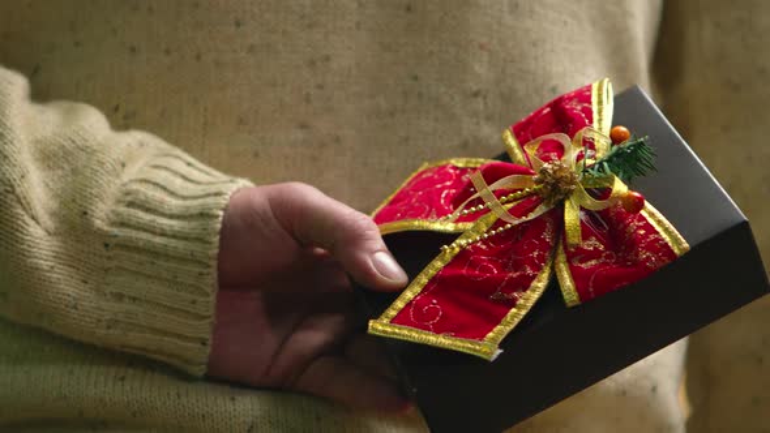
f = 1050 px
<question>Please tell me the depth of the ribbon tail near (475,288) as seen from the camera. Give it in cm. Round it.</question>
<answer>approx. 43cm</answer>
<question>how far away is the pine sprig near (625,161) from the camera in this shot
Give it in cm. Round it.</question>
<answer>approx. 43cm</answer>
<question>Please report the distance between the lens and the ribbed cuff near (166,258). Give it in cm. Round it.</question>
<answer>approx. 48cm</answer>
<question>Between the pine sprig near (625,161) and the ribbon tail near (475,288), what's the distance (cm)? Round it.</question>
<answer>approx. 8cm</answer>
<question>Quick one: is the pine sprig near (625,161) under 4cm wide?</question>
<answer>yes</answer>
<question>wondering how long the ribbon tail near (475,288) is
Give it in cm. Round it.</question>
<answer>approx. 8cm</answer>
